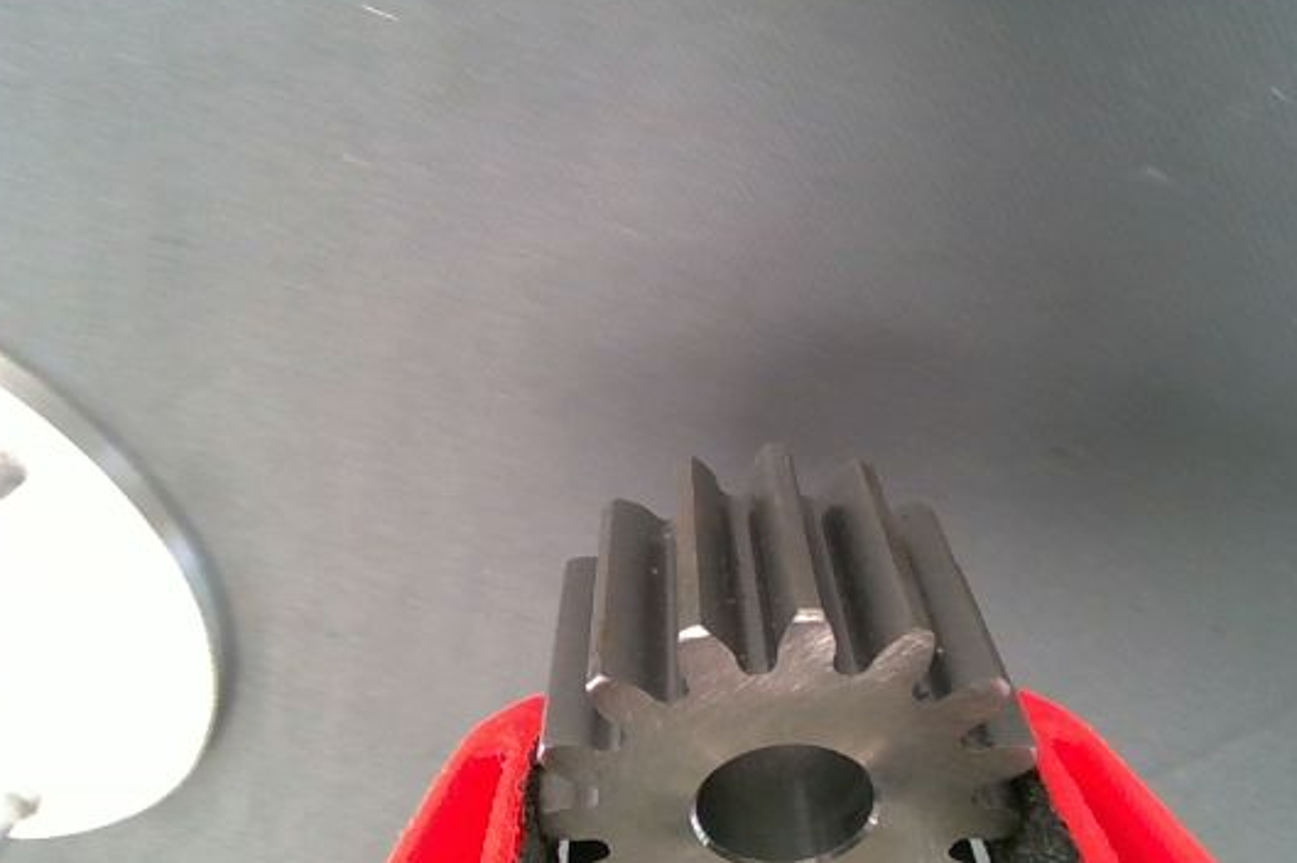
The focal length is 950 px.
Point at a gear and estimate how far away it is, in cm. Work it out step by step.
Position in the image: (783, 739)
Edges: (544, 801), (976, 616)
Span in the image = sqrt((976 - 544)^2 + (801 - 616)^2) = 470 px
Actual span ≈ 3.9 cm
Distance from the camera = focal length * actual span / span in the image = 950 * 3.9 / 470 = 7.9 cm
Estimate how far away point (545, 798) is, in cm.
7.9
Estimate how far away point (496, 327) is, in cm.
14.5
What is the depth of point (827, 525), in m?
0.088
